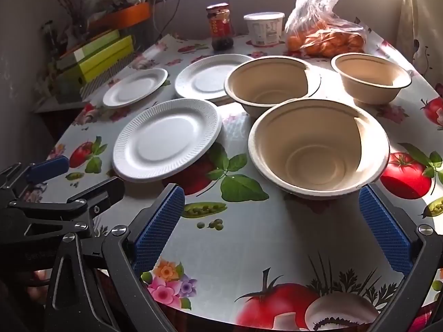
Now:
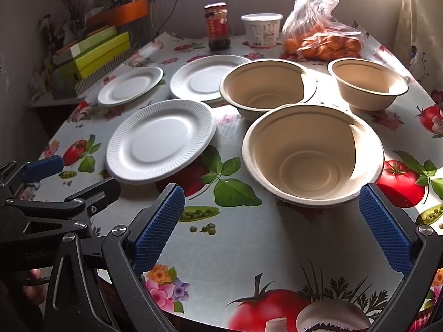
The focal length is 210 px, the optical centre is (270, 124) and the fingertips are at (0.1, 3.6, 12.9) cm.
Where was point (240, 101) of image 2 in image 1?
[245, 98]
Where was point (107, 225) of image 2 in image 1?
[111, 225]
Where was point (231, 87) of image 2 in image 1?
[236, 85]
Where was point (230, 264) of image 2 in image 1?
[238, 258]
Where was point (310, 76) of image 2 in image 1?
[314, 72]
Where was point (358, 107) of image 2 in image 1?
[363, 101]
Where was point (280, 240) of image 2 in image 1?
[288, 233]
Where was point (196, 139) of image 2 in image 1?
[202, 137]
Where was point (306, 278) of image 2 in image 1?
[315, 272]
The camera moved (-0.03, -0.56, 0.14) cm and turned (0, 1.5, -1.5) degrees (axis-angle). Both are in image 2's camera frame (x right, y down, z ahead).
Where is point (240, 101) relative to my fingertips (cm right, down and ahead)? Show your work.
Match in image 1: (245, 98)
Lens distortion: small
Corrected for the turn = (245, 98) rotated by (0, -1.5, 1.5) degrees = (240, 97)
Shift in y = 97 − 101 = -4 px, too small to triangulate
Depth by eye ≈ 30.5 cm
Right of the camera = (x − centre x) × depth / focal length = (240 − 270) × 30.5 / 210 = -4.4 cm
Down from the camera = (y − centre y) × depth / focal length = (101 − 124) × 30.5 / 210 = -3.3 cm
From the fingertips = (right, down, depth) − fingertips = (-4.4, -3.3, 30.5) − (0.1, 3.6, 12.9) = (-4.5, -6.9, 17.6) cm
Would the fingertips close on that exact spot? no
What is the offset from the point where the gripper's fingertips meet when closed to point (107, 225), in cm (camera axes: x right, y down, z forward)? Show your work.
Match in image 1: (111, 225)
Lens distortion: too large to triangulate
Depth by eye ≈ 15.8 cm
Right of the camera ≈ -17.9 cm
Down from the camera ≈ 11.1 cm
From the fingertips = (right, down, depth) − fingertips = (-17.9, 11.1, 15.8) − (0.1, 3.6, 12.9) = (-18.0, 7.5, 2.9) cm
Would the fingertips close on that exact spot? no
